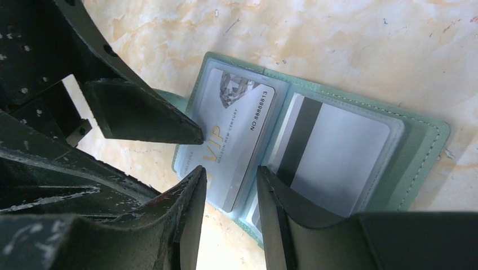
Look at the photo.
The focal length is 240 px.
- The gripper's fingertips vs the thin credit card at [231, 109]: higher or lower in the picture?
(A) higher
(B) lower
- (B)
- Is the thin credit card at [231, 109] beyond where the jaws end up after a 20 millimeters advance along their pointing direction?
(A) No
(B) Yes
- (B)
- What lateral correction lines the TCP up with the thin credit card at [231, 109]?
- 1 millimeter left
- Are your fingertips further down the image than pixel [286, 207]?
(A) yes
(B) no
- (B)
